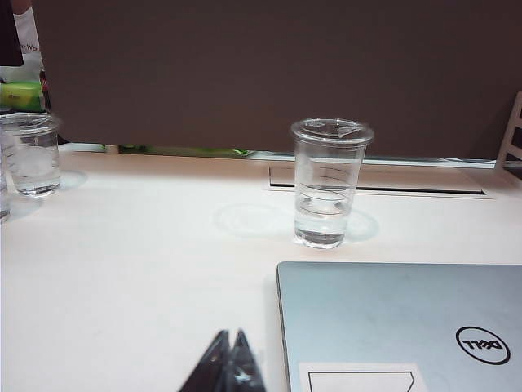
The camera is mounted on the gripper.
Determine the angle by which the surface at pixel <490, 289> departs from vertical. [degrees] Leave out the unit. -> 89
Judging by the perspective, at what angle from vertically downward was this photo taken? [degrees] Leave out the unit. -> 65
